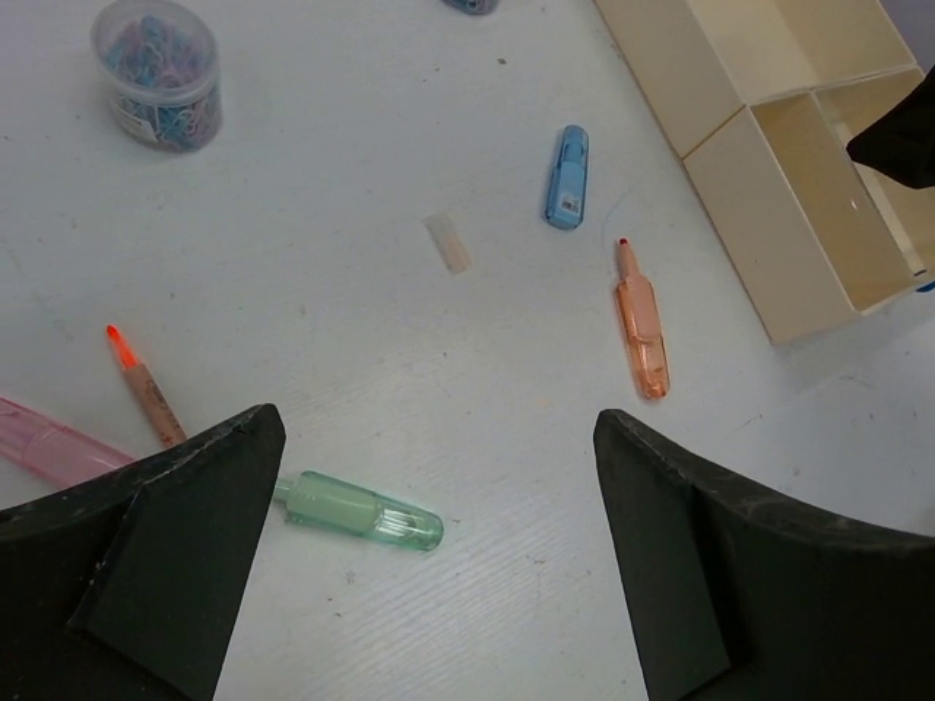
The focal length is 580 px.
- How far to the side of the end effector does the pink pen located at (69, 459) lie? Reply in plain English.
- I'd say 17.8 cm to the left.
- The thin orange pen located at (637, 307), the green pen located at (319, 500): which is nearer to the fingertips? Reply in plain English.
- The green pen is the nearer one.
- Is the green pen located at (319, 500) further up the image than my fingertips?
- No.
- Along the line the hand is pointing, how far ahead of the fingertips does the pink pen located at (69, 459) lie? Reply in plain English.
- Around 4.9 cm to go.
